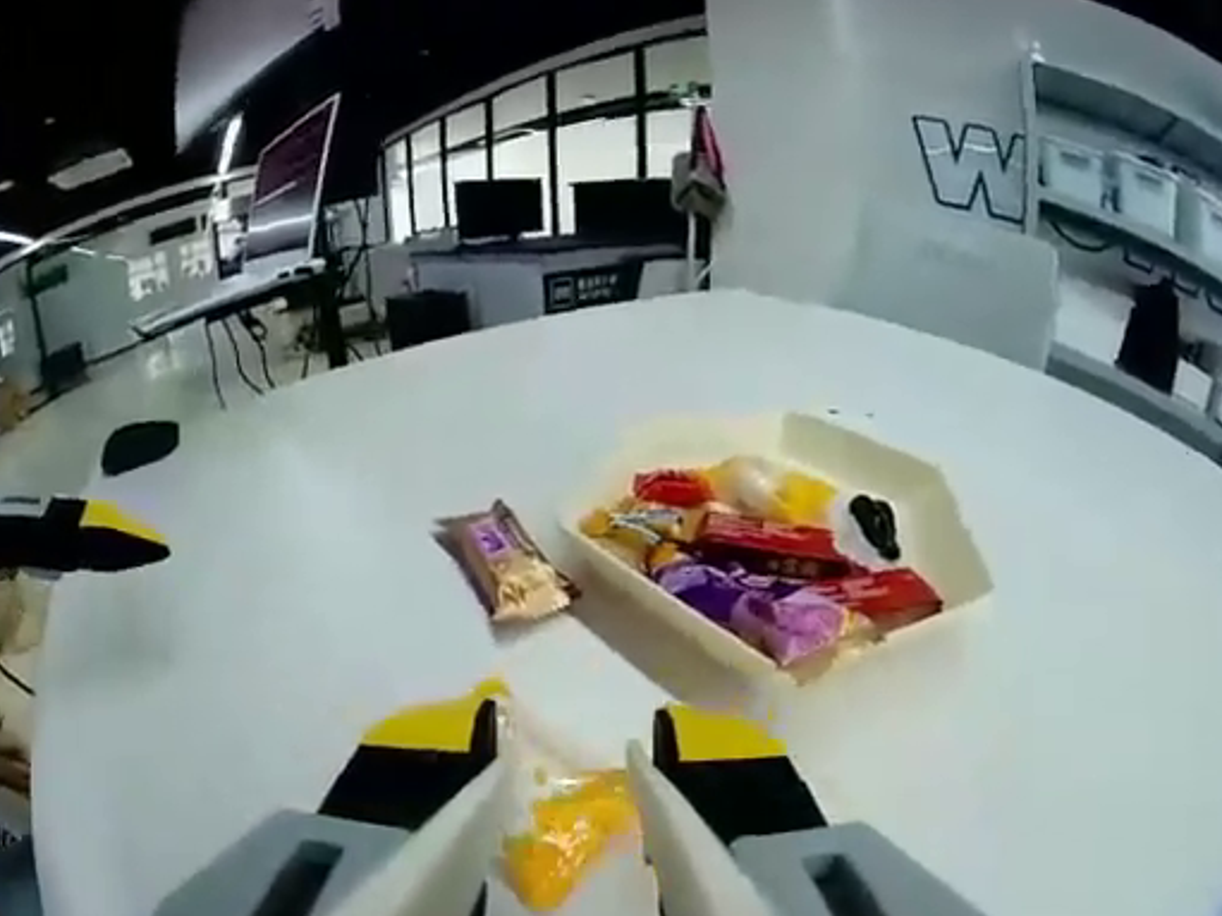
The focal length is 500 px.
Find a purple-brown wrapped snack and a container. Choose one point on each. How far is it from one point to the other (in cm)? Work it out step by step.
Purple-brown wrapped snack: pixel (500, 560), depth ≈ 21.8 cm
Container: pixel (921, 505), depth ≈ 23.2 cm
Gap across the image ≈ 22.9 cm
Depth gap = 23.2 − 21.8 = 1.4 cm
Total distance = √(gap across the image² + depth gap²) = √(22.9² + 1.4²) = 22.9 cm
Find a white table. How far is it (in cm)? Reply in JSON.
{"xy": [252, 594], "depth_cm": 21.8}
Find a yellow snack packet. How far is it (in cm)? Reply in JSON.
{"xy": [563, 831], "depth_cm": 11.9}
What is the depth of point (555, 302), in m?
2.090
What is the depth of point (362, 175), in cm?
190.5
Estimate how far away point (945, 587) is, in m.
0.175
